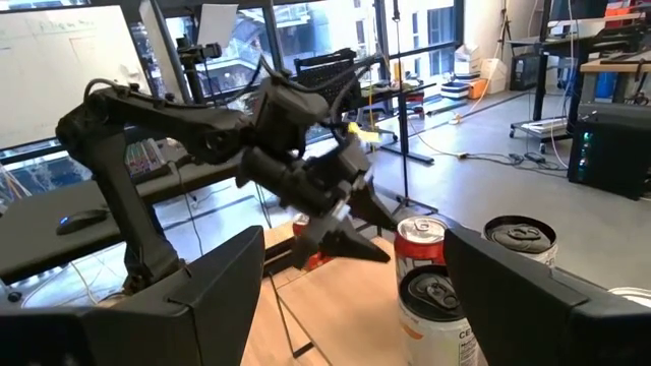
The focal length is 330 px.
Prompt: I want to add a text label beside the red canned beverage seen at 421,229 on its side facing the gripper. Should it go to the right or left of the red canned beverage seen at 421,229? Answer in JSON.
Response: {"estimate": "left"}

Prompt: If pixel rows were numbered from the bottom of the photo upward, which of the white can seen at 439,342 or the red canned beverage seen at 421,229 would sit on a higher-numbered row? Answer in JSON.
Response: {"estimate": "the red canned beverage"}

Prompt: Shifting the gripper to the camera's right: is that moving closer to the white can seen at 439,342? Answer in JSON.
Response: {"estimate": "yes"}

